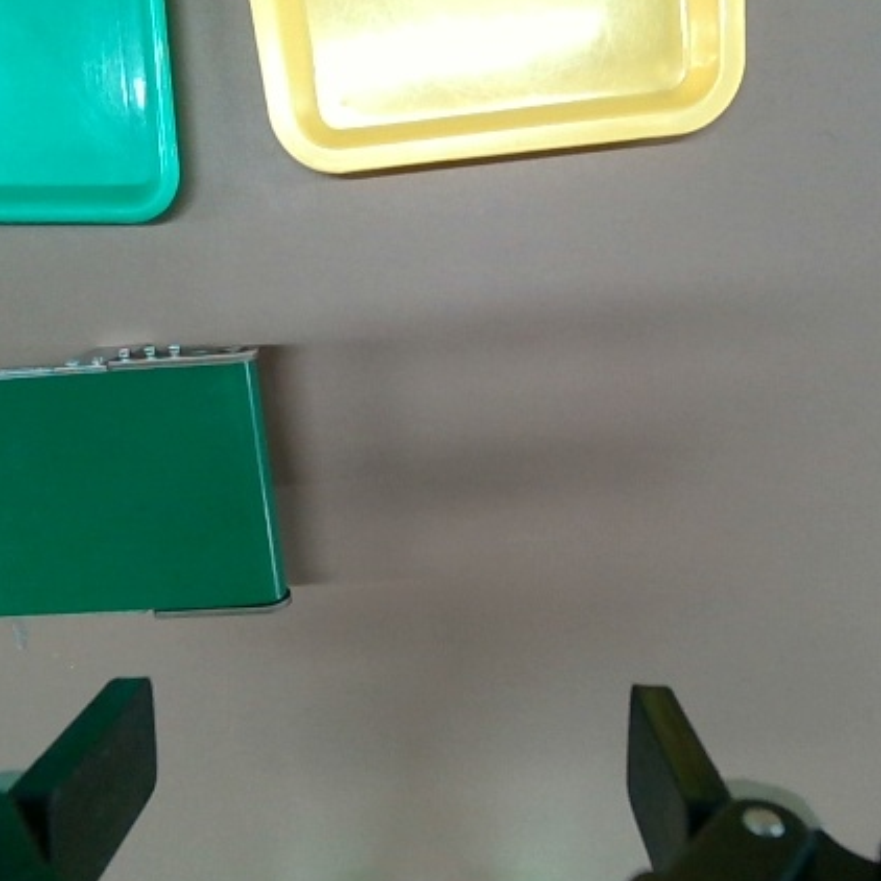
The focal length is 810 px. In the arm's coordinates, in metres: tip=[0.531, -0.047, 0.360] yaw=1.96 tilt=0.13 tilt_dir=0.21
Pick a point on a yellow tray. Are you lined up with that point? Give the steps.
Yellow tray: at (431, 32)
Spot straight below the gripper: (442, 366)
Offset right in the picture ≈ -0.005 m
Offset up in the picture ≈ 0.197 m
Picture right, in the arm's axes = (cos(yaw), sin(yaw)) = (cos(1.96), sin(1.96)) = (-0.379, 0.925)
Picture up, in the arm's axes = (-sin(yaw), cos(yaw)) = (-0.925, -0.379)
Move = offset right × picture right + offset up × picture up = -0.005 × (-0.379, 0.925) + 0.197 × (-0.925, -0.379) = (-0.180, -0.079) m
New position = tip + move = (0.531, -0.047) + (-0.180, -0.079) = (0.351, -0.126) m
Distance to move = √((-0.180)² + (-0.079)²) = 0.197 m
Lined up (within 0.02 m)? 0.197 ≥ 0.02, so no
